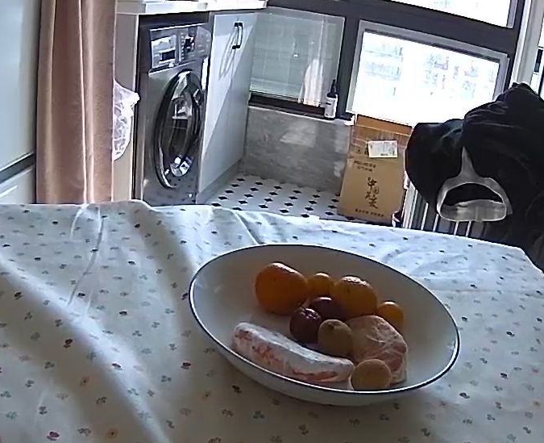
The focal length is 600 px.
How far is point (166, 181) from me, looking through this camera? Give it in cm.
212.4
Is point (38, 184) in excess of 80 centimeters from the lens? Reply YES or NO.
YES
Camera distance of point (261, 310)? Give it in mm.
486
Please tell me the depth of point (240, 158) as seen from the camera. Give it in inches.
122.8
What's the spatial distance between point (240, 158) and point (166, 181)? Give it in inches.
40.7
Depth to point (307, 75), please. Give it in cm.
305.5
